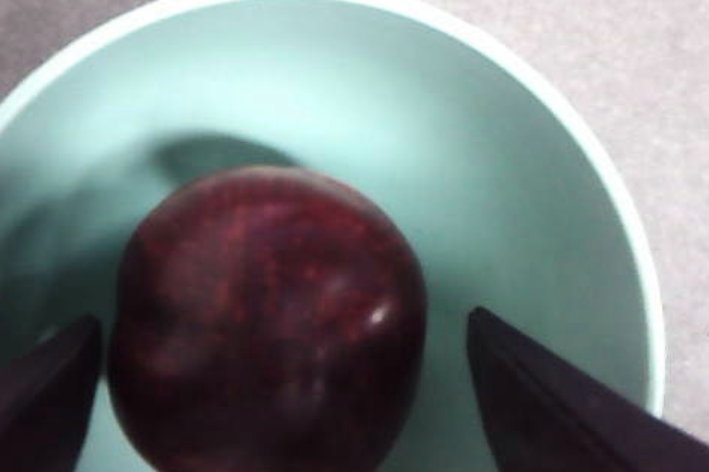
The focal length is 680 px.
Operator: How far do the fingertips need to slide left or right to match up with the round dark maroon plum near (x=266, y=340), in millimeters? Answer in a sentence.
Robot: The left-right offset of the round dark maroon plum near (x=266, y=340) with respect to the end effector is 4 millimetres left.
